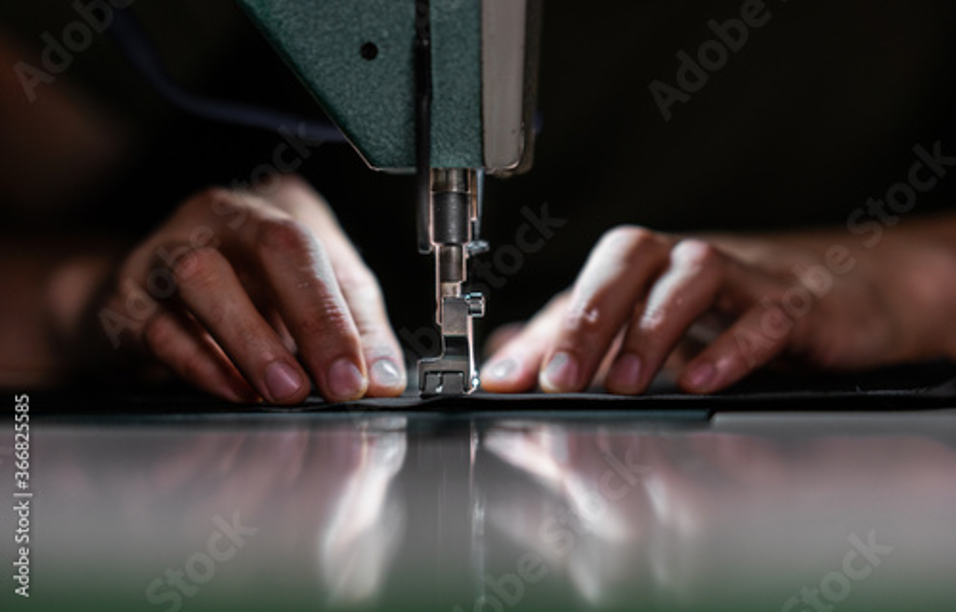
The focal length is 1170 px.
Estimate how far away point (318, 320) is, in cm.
44.6
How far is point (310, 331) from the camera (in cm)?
44.4
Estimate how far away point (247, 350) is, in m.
0.438
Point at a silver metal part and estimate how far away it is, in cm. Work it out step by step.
Location: (452, 282)
Edge pixels: (450, 394), (456, 169)
Apparent span = √((456 − 450)² + (394 − 169)²) = 225 px
Physical span ≈ 8.0 cm
Distance from the camera = focal length × physical span / apparent span = 1170 × 8.0 / 225 = 41.6 cm
